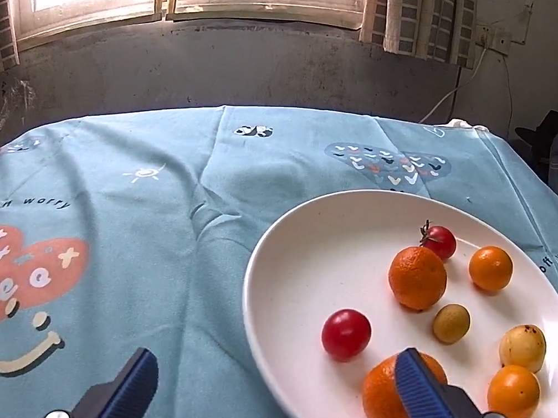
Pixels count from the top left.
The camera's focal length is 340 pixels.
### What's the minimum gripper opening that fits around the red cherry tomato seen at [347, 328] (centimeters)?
about 3.0 cm

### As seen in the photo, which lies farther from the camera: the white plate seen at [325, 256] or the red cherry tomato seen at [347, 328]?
the white plate

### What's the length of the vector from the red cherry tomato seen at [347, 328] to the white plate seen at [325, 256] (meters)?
about 0.082 m

